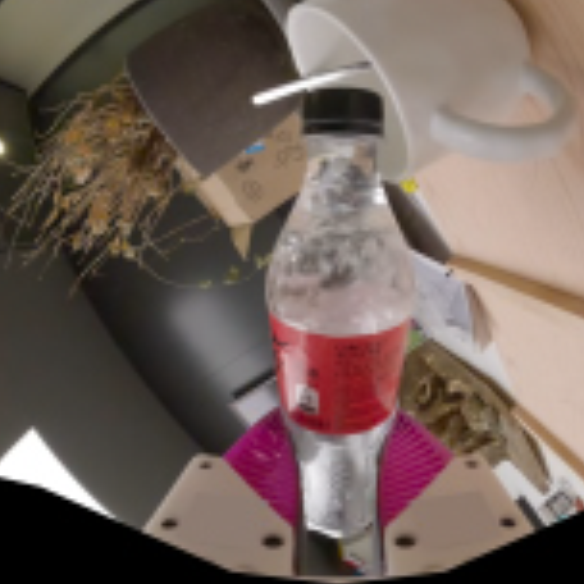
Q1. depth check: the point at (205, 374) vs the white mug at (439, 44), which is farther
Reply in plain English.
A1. When the point at (205, 374) and the white mug at (439, 44) are compared by camera distance, the farther is the point at (205, 374).

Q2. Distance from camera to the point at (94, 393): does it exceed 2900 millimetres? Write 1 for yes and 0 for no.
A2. 0

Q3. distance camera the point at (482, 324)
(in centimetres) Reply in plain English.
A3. From where the picture was taken, the point at (482, 324) is about 36.8 centimetres away.

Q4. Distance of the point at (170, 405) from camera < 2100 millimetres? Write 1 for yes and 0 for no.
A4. 0

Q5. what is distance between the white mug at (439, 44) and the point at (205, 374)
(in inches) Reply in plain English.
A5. The white mug at (439, 44) and the point at (205, 374) are 109.0 inches apart.

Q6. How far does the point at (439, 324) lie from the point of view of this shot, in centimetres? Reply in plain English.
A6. The range from the camera to the point at (439, 324) is 57.3 centimetres.

